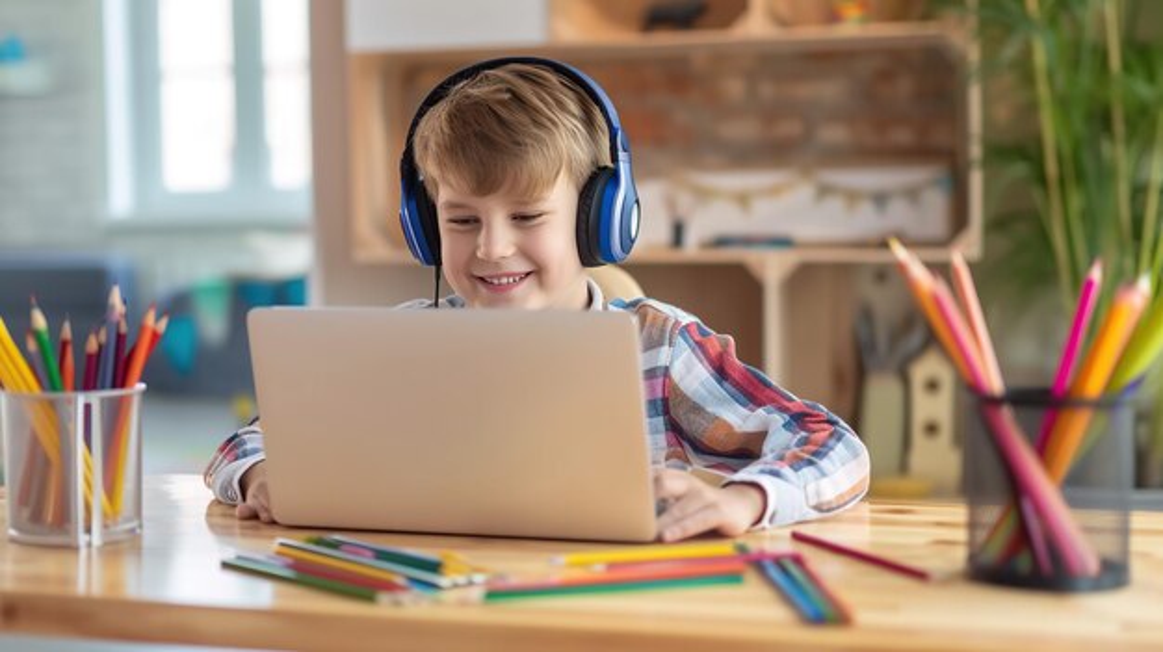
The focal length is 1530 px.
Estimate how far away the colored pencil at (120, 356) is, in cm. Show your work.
Opposite edges: (124, 314), (117, 388)
Actual size across the line of sight ~ 5.3 cm
Apparent size = sqrt((124 - 117)**2 + (388 - 314)**2) = 74 px
Distance = focal length * actual size / apparent size = 1530 * 5.3 / 74 = 109.6 cm
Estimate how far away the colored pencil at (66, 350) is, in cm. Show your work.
Opposite edges: (67, 318), (67, 392)
Actual size across the line of sight ~ 5.2 cm
Apparent size = 392 - 318 = 74 px
Distance = focal length * actual size / apparent size = 1530 * 5.2 / 74 = 107.5 cm
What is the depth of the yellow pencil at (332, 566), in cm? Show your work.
Opposite edges: (274, 551), (407, 585)
Actual size across the line of sight ~ 8.8 cm
Apparent size = sqrt((407 - 274)**2 + (585 - 551)**2) = 137 px
Distance = focal length * actual size / apparent size = 1530 * 8.8 / 137 = 98.3 cm
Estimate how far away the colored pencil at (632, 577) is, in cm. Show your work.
Opposite edges: (488, 583), (748, 565)
Actual size across the line of sight ~ 16.1 cm
Apparent size = sqrt((748 - 488)**2 + (583 - 565)**2) = 261 px
Distance = focal length * actual size / apparent size = 1530 * 16.1 / 261 = 94.4 cm
